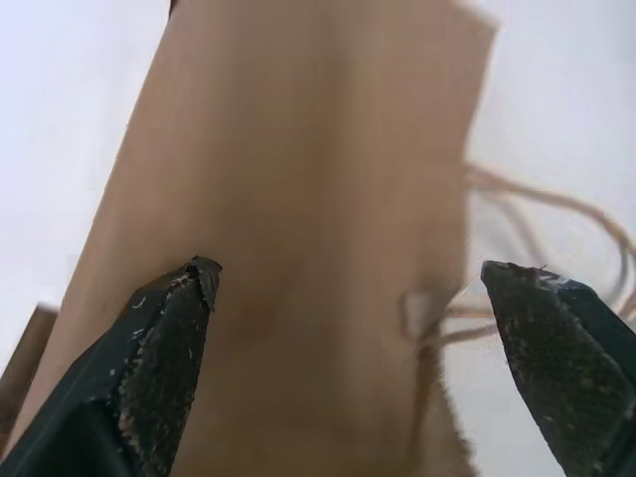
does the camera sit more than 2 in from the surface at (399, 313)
Yes.
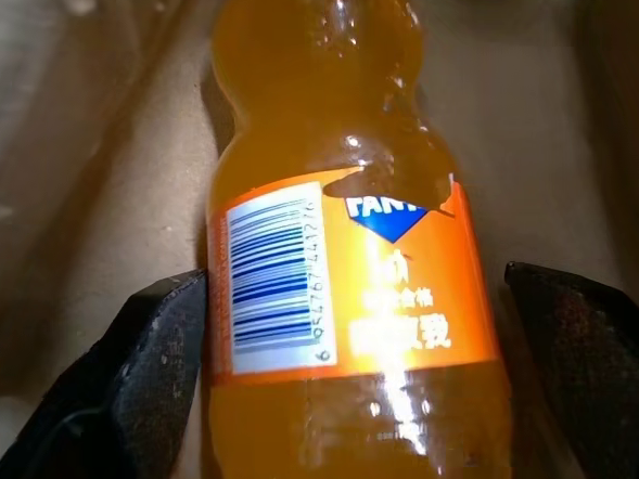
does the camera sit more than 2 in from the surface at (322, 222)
Yes.
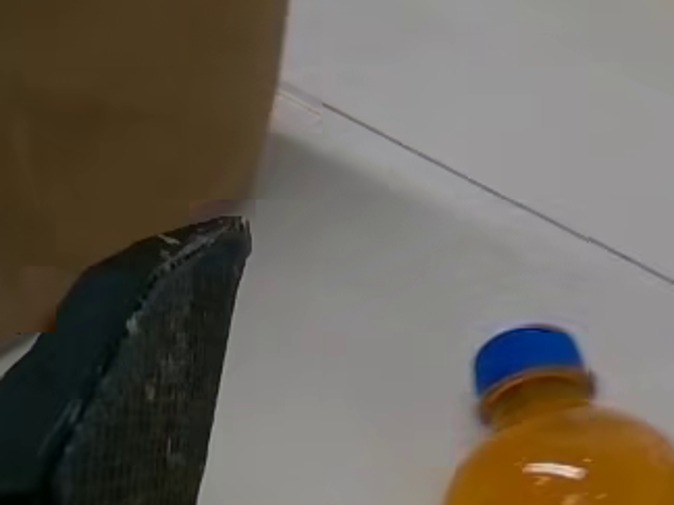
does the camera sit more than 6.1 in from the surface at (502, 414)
Yes.
